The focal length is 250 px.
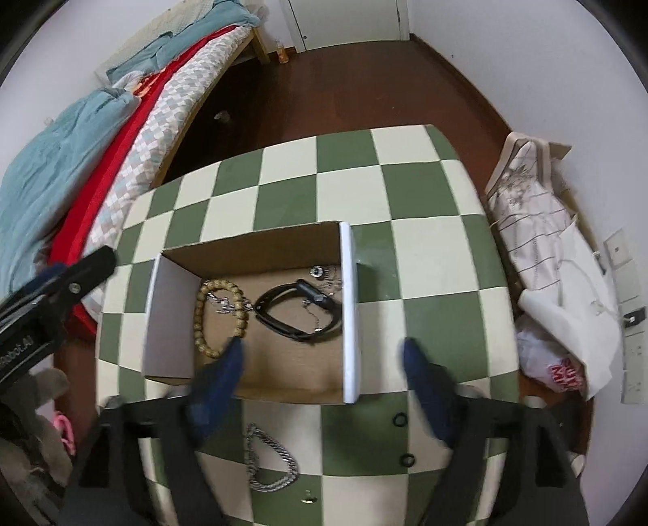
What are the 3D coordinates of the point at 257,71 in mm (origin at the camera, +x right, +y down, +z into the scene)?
(-517, -1627, 1443)

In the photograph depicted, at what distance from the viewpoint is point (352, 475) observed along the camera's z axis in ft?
0.549

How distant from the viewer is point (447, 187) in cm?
24.2

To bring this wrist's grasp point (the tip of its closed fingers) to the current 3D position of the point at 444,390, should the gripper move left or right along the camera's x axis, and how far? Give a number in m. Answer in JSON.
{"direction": "right", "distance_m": 0.041}

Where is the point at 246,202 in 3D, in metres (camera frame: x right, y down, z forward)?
(-0.095, -0.091, 0.293)

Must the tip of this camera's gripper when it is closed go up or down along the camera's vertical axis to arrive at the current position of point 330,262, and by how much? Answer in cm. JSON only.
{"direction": "up", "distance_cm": 4.8}

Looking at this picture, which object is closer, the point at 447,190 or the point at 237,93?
the point at 447,190

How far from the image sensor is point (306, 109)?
1062 mm

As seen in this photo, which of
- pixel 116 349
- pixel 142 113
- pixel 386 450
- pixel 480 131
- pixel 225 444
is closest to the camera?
pixel 386 450

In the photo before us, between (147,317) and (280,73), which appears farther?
(280,73)

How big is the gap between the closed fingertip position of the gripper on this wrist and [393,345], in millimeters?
97

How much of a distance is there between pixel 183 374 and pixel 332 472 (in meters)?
0.175

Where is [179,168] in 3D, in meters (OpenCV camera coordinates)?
(-0.794, -0.594, 1.124)

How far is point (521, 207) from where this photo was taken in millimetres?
442

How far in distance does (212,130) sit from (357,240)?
4.716ft

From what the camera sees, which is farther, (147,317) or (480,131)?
(480,131)

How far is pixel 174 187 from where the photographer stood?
1.149 ft

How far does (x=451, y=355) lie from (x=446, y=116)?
1.155 m

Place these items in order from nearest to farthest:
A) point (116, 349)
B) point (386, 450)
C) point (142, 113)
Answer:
point (386, 450)
point (116, 349)
point (142, 113)

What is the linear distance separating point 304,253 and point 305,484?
0.218 m

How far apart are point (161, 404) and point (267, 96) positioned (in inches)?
64.35

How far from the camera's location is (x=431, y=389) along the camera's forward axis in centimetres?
7.5

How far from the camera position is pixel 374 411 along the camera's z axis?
18.6 cm

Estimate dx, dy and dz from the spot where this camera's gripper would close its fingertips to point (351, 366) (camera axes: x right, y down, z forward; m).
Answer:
(0.016, 0.016, 0.007)

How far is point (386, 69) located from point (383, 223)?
1.526 meters

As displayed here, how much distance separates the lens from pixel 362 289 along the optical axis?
0.740 ft

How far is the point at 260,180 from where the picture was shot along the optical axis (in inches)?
11.88
